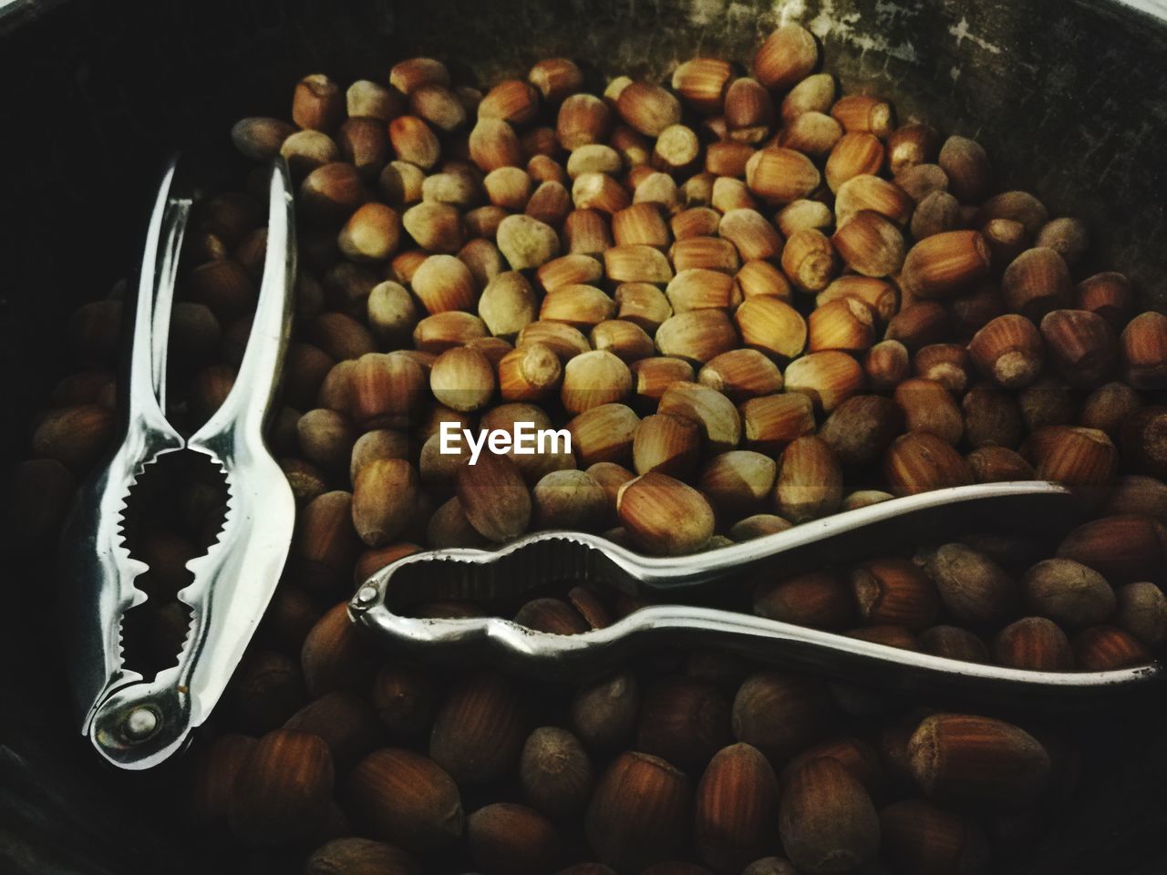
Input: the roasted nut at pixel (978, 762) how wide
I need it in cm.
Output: 1.4 cm
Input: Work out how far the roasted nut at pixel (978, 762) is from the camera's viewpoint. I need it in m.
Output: 0.210 m
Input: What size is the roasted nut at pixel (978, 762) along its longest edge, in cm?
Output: 2.3 cm
